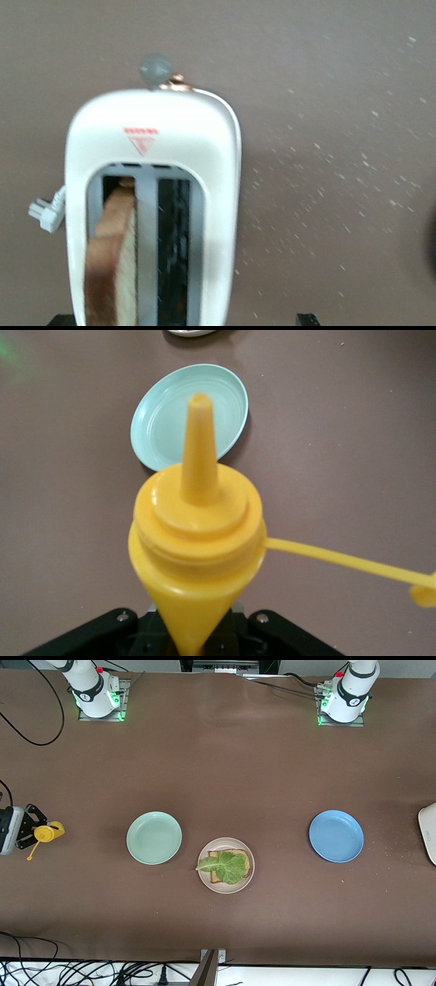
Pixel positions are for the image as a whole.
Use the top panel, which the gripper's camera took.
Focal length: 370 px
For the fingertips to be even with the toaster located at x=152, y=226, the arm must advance 11.7 cm.
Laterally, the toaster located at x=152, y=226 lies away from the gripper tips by 3.4 cm to the left.
